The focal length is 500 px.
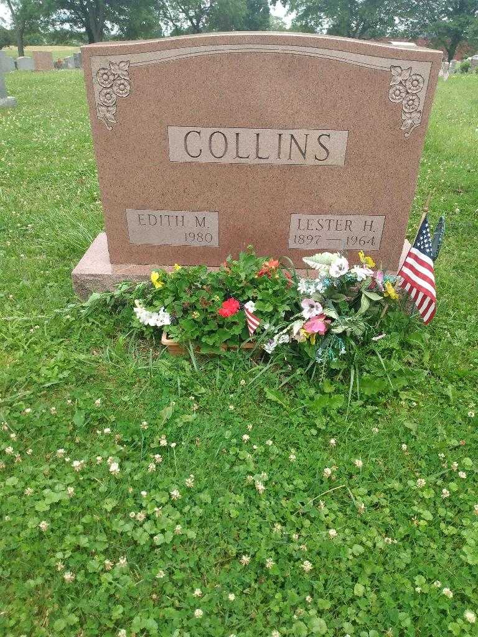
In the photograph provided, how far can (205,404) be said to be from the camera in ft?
10.1

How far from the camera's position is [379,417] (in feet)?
10.1

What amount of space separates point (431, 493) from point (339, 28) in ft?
164

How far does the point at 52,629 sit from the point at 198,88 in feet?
10.3

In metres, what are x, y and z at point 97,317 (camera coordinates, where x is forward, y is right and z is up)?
(3.81, -1.08, 0.01)

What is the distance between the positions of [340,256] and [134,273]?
62.4 inches

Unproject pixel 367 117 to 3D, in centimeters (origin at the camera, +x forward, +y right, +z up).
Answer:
(341, 88, 137)

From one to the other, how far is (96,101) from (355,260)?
2217 millimetres

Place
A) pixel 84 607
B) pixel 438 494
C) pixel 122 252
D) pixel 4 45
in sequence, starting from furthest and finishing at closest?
pixel 4 45 > pixel 122 252 > pixel 438 494 > pixel 84 607

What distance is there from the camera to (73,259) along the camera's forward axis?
4.76 metres

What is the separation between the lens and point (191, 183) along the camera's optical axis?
3666mm

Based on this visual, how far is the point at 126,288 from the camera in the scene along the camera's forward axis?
12.4 feet

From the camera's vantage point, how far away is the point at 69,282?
4344 millimetres

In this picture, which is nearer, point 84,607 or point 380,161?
point 84,607

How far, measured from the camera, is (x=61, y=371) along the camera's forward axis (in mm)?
3322

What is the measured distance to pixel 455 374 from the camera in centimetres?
335

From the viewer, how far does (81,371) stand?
3334mm

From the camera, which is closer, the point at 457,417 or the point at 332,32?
the point at 457,417

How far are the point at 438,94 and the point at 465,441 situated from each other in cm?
1447

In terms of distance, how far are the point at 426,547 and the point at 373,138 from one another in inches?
101

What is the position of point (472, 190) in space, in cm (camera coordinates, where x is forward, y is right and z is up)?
(645, 300, 165)

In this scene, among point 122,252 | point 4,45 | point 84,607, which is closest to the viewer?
point 84,607
